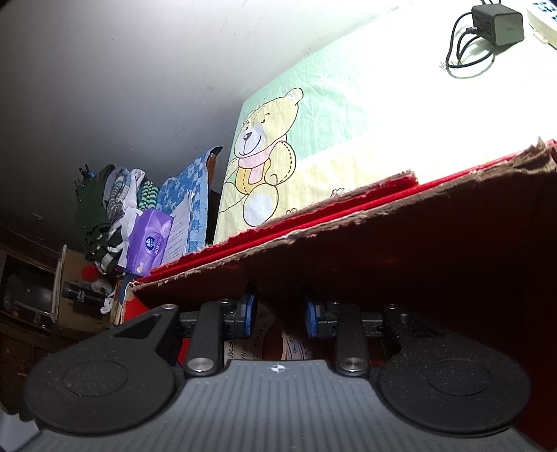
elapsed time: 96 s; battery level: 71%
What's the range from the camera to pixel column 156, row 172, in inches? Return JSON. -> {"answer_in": 31}
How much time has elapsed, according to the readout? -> The elapsed time is 96 s.
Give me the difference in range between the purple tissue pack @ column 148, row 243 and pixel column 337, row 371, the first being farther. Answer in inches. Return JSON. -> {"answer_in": 18}
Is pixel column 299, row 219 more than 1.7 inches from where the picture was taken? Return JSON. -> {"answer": true}
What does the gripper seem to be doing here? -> It seems to be reaching toward or into an open cardboard box with red edges.
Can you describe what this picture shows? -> A dark gripper is held at an open red-edged cardboard box, with a pale cloth printed with a cartoon bear behind it and a pile of assorted items off to the left.
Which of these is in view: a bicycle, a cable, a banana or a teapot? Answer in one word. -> Cable
